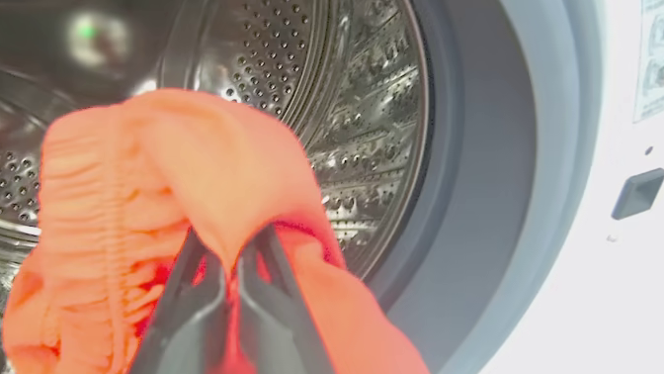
Am I right that the spot at pixel (489,193) is closer to the camera than the spot at pixel (619,145), or not?

no

At what distance from the camera does the spot at pixel (542,198) appear?

9.0in

What depth does the camera see the spot at pixel (498,366) at?

11.0in

What depth does the camera see the spot at pixel (543,167) at?

8.7in

